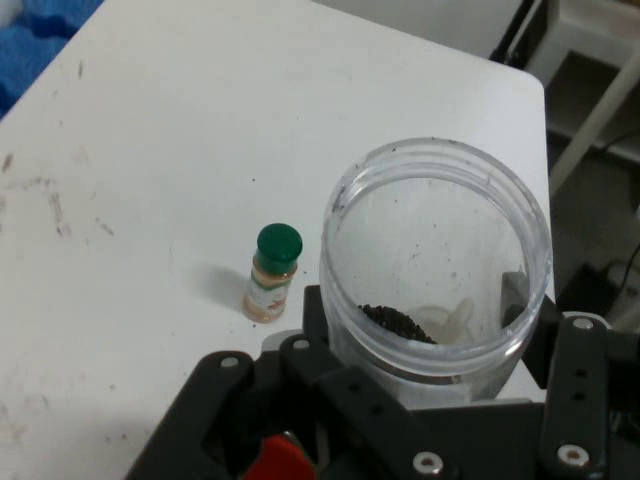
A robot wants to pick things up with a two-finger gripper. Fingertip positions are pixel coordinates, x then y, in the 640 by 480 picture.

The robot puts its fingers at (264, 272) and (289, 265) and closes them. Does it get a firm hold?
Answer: No

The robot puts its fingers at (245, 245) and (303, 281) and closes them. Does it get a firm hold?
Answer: Yes

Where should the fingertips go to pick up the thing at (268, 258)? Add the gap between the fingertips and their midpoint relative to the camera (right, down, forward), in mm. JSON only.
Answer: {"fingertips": [[240, 252], [308, 272]], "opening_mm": 58, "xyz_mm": [-38, 19, 493]}

